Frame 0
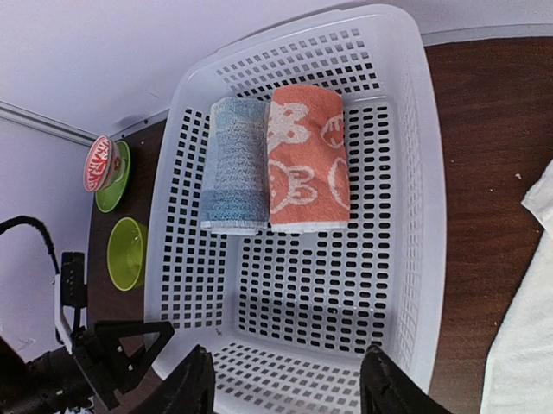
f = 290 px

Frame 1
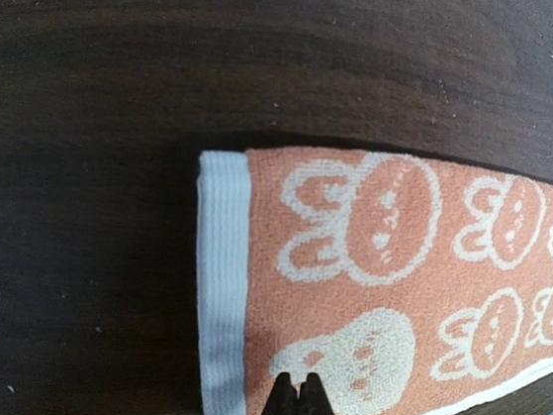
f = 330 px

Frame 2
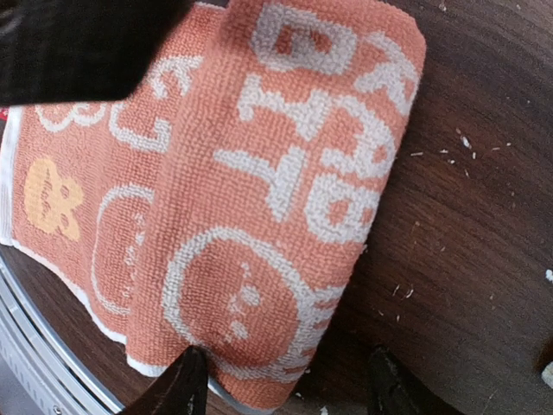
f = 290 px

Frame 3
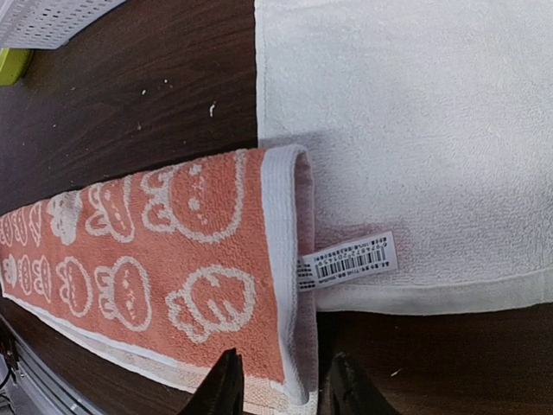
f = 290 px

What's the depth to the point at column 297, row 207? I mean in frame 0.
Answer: 0.250 m.
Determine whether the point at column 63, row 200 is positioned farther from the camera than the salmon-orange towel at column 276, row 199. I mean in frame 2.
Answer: Yes.
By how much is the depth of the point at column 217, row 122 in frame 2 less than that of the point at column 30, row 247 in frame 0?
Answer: 0.419 m.
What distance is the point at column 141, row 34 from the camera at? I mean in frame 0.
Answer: 0.306 m.
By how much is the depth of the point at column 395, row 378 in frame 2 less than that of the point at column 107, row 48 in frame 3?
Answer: 0.137 m.
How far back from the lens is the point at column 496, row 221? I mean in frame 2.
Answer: 0.079 m.
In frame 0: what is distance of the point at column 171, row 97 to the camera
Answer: 0.473 m.
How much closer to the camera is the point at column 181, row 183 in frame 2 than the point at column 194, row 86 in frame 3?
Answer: 0.080 m.
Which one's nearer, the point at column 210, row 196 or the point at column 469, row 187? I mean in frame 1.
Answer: The point at column 210, row 196.
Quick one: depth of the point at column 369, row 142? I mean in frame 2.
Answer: 0.066 m.
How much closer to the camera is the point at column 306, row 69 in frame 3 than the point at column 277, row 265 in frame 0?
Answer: 0.188 m.
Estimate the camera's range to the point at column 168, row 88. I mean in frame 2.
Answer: 0.085 m.
